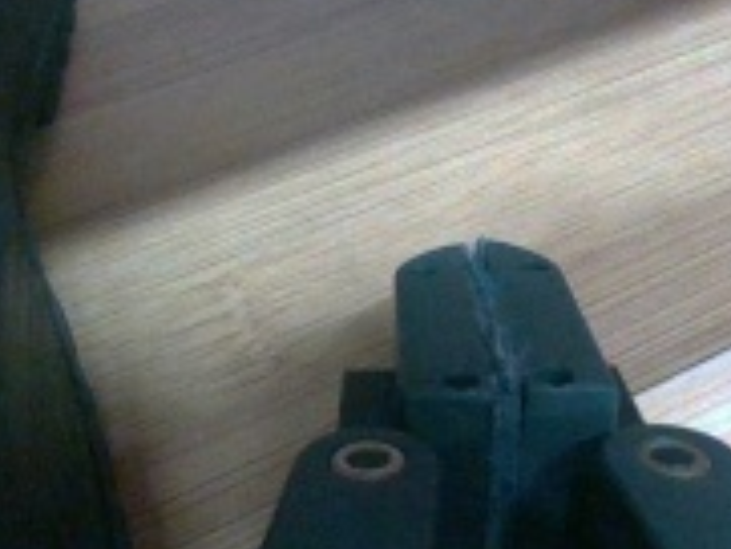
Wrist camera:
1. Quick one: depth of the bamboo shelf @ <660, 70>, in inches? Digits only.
6
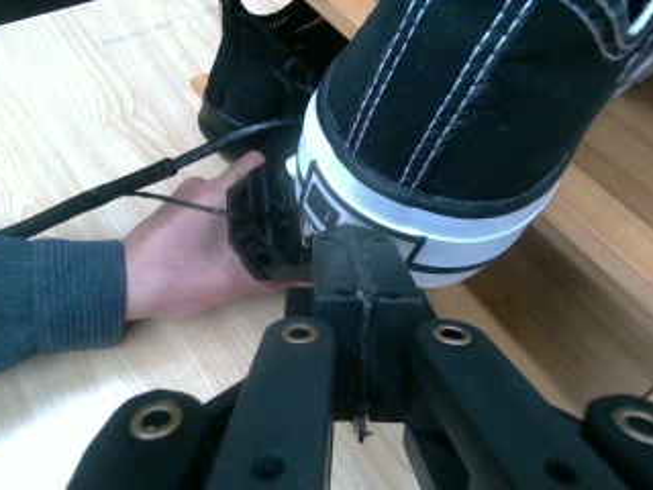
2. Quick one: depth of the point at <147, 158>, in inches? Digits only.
15
